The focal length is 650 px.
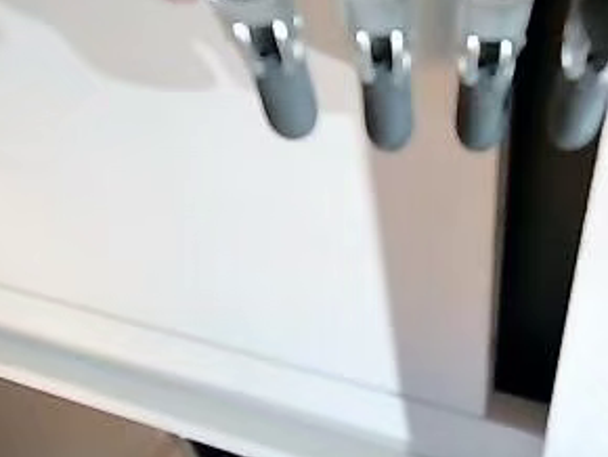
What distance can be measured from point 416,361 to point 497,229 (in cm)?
8.6

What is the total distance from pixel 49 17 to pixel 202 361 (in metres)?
0.174

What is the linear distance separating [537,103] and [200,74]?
119 millimetres

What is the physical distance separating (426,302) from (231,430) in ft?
0.505

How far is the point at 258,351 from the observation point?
0.338 m

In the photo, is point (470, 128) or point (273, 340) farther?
point (273, 340)

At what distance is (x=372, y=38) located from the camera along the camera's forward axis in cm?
15.2

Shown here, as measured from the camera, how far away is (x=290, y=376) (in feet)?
1.109

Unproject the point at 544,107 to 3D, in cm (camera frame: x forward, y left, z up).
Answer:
(20.6, -7.6, 3.9)

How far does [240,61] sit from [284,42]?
9.9 cm

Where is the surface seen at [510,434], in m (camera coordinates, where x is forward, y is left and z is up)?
(0.285, -0.095, -0.096)

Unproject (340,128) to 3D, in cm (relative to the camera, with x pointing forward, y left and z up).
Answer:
(23.9, -1.4, 3.4)

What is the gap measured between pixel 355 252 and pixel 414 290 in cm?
2.8

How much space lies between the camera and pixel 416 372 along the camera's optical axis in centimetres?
29.1

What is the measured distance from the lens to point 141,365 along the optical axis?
15.58 inches

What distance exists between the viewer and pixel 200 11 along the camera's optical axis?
240mm

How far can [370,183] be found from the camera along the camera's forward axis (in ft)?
0.806

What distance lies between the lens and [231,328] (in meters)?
0.336

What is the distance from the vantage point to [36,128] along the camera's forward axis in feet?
1.031
